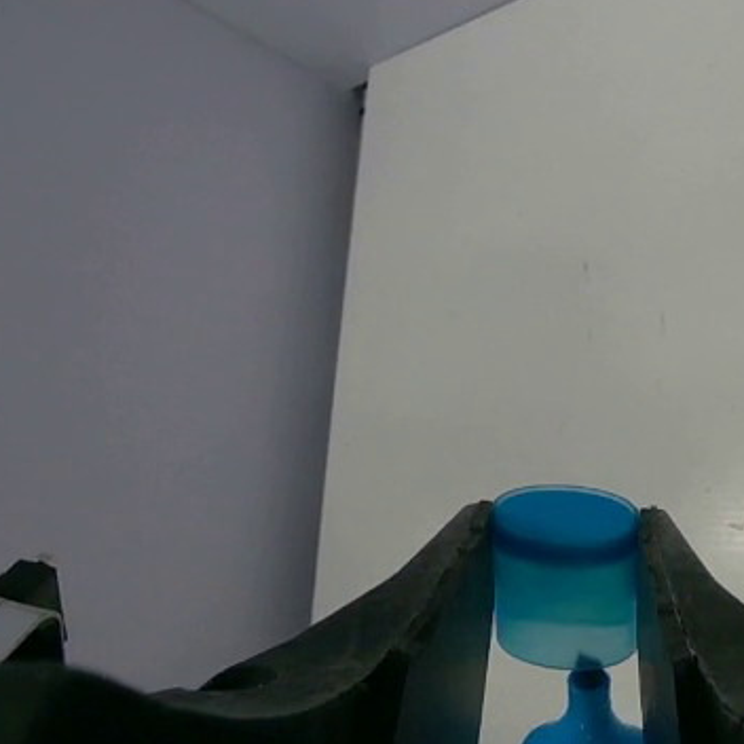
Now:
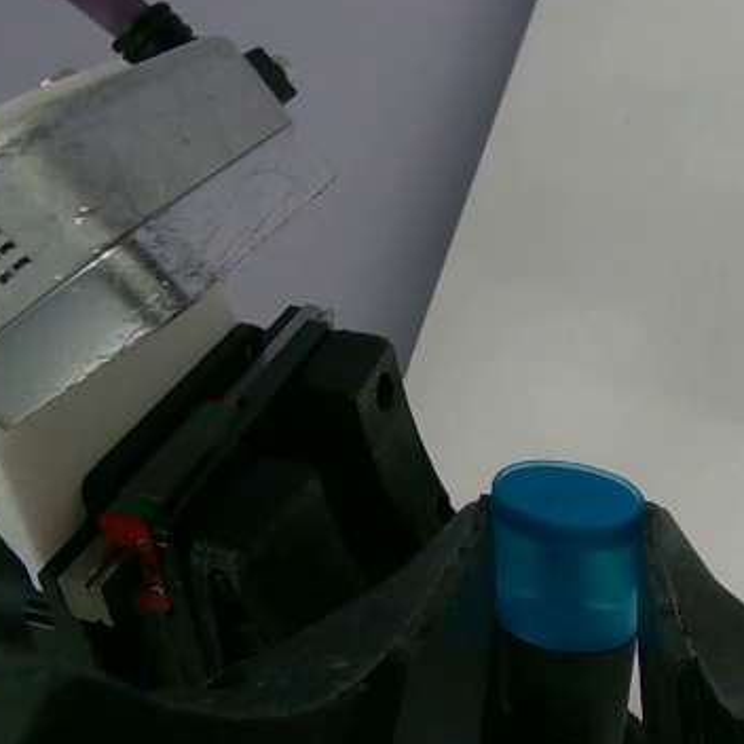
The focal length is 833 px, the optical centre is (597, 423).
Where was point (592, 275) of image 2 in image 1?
[456, 449]
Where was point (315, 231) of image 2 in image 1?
[203, 466]
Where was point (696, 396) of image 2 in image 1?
hidden
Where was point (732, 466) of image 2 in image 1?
hidden
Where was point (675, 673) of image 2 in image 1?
on the gripper
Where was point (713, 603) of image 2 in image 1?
on the gripper
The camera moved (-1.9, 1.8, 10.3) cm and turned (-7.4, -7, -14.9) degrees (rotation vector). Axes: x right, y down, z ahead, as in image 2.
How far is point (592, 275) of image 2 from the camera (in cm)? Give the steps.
Match in image 1: (456, 449)
Lens distortion: small
With the camera's turn undone = (456, 449) rotated by (7.4, 7, 14.9) degrees = (569, 319)
Shift in y = 319 − 275 = 44 px
Pixels from centre = 319 − 423 = -104 px
Depth = (focal length × move down − pixels from centre × move ahead) ÷ shift = (833 × 1.8 − (-104) × 10.3) ÷ 44 = (1499.4 − (-1071.2)) ÷ 44 = 2570.6 ÷ 44 = 58.4 cm
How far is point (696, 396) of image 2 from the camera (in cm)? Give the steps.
Match in image 1: hidden, so can't triangulate
Estimated depth ≈ 50.4 cm
